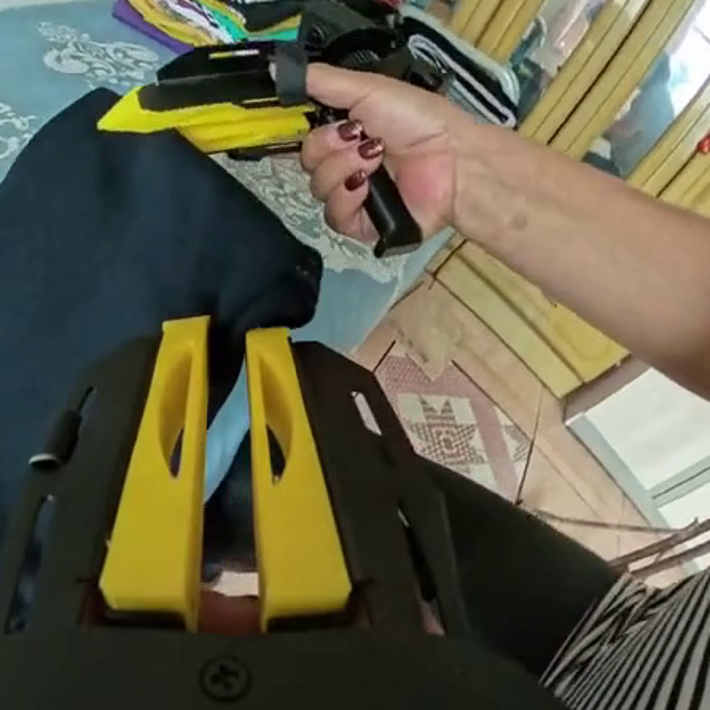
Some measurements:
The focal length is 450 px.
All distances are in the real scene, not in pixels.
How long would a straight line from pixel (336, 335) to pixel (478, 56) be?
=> 1.42 meters
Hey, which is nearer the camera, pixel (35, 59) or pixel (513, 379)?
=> pixel (35, 59)
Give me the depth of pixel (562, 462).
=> 2.09 meters
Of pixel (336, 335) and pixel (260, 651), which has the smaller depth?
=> pixel (260, 651)
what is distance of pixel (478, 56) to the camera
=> 1.45 meters
